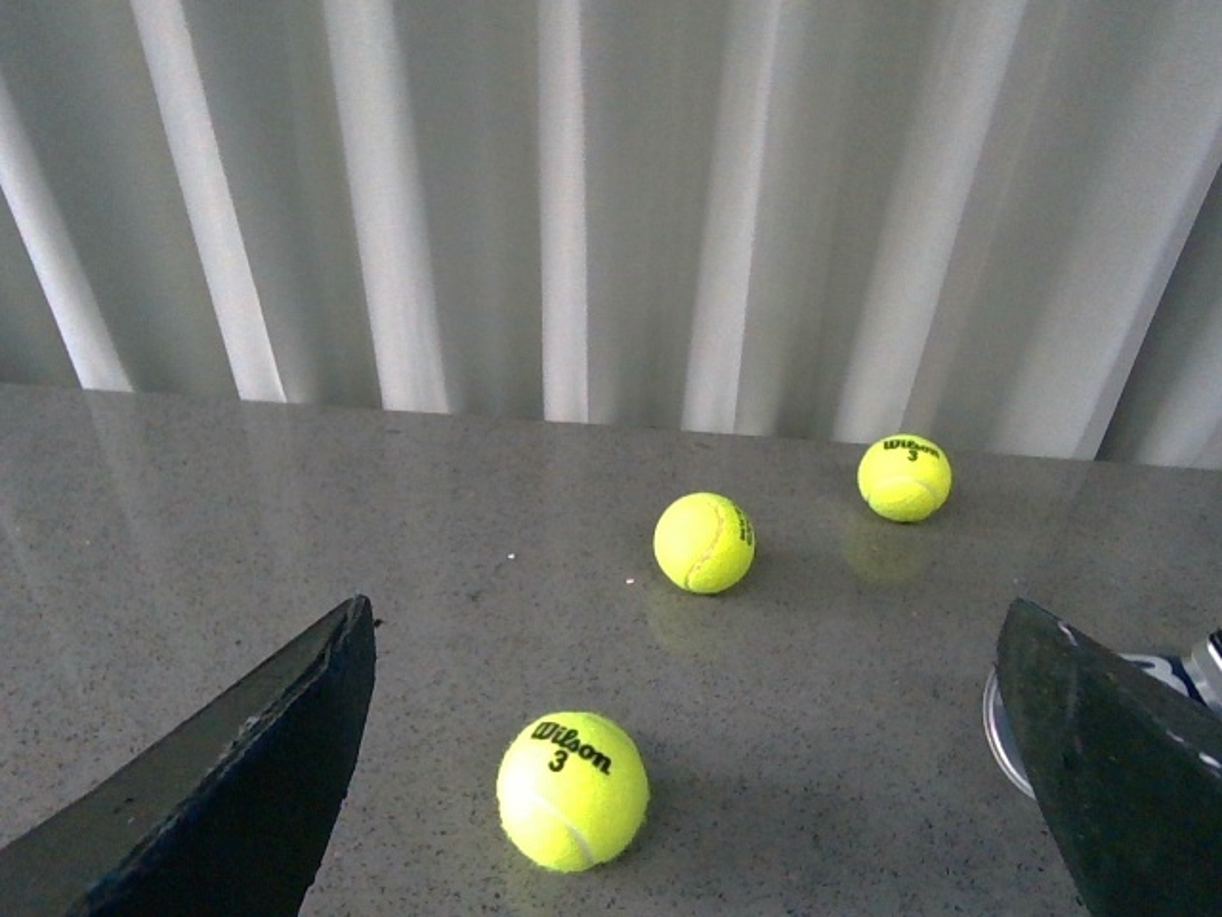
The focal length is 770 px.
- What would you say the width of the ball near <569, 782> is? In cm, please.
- Close to 6.7 cm.
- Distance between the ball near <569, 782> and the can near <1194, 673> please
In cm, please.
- It comes to 29.0 cm.
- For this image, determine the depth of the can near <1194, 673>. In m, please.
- It's 0.348 m away.
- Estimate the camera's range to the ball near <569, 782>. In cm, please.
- Somewhere near 32.4 cm.
